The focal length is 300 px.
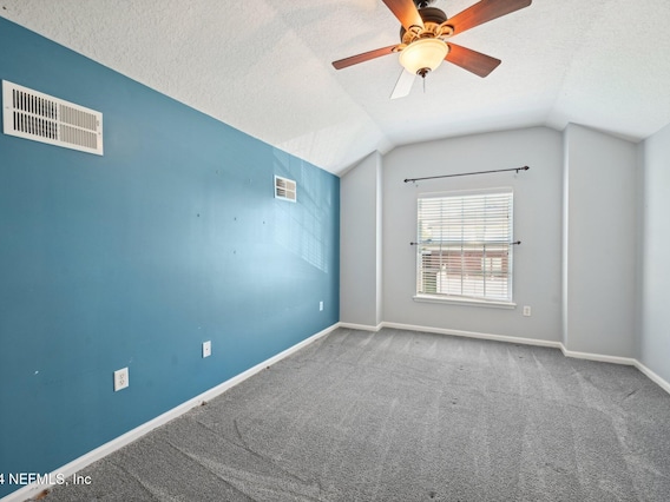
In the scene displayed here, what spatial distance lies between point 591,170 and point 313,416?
3.67 metres

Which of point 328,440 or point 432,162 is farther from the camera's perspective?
point 432,162

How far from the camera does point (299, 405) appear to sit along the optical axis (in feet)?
7.45

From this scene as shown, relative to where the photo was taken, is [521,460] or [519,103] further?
[519,103]

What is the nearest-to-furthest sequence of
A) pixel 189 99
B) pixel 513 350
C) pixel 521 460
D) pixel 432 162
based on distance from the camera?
1. pixel 521 460
2. pixel 189 99
3. pixel 513 350
4. pixel 432 162

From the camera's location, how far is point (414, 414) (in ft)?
7.10

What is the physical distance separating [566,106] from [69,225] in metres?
4.12

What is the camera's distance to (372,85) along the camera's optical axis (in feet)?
8.70

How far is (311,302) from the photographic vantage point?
12.4ft

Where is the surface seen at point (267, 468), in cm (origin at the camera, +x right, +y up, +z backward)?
(-37, -120, -164)

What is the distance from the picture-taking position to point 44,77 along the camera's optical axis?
5.04ft

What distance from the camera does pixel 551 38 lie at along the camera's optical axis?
200 cm

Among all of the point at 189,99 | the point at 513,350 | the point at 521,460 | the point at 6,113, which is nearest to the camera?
the point at 6,113

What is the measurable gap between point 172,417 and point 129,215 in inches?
56.5

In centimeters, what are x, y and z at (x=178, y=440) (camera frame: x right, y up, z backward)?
(-98, -120, -188)

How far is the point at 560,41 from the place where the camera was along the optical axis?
6.63 feet

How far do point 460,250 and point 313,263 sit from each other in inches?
78.5

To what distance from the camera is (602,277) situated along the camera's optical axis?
310 centimetres

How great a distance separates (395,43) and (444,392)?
273cm

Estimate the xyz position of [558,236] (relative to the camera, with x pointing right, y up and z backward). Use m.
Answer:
(2.67, 0.17, -3.49)

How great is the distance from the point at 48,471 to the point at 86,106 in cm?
195

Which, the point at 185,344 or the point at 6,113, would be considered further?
the point at 185,344

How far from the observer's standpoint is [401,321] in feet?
14.1
